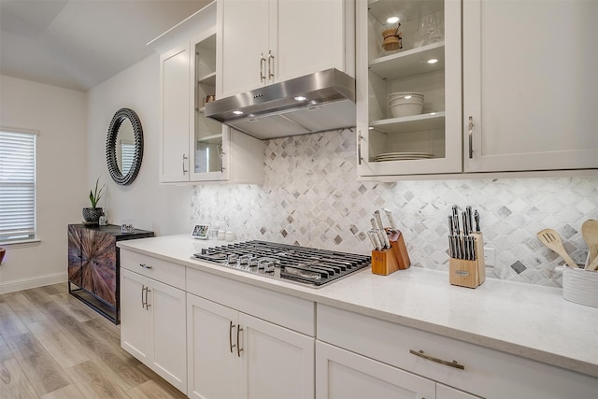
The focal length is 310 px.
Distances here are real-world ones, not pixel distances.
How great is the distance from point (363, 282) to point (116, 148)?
12.5 ft

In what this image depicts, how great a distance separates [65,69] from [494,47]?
4916mm

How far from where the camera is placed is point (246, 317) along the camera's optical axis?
4.85 ft

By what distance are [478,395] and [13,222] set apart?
17.9 ft

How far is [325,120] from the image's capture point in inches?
70.2

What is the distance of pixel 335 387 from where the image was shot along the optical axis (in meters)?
1.18

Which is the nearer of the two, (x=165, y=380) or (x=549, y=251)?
(x=549, y=251)

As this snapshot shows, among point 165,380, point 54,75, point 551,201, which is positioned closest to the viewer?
point 551,201

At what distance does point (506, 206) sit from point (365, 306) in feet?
2.72

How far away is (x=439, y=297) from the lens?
1.16 meters

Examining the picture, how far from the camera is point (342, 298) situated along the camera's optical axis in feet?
3.76

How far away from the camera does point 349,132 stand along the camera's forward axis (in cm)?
186

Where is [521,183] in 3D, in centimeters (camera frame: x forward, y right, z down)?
(133, 97, -7)

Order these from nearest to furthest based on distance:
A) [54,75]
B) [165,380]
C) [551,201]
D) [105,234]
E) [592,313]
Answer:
1. [592,313]
2. [551,201]
3. [165,380]
4. [105,234]
5. [54,75]

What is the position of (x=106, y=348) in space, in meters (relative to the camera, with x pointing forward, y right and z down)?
(2.64, -1.66, 1.28)

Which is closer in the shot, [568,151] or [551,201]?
[568,151]

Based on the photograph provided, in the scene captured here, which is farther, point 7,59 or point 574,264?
point 7,59

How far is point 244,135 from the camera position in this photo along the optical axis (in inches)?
86.4

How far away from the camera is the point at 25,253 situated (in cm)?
421

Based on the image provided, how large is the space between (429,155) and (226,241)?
1691 mm

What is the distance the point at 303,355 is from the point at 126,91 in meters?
3.90

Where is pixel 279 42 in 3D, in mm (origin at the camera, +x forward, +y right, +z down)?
(1672, -104, -855)

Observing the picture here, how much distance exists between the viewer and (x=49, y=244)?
443cm
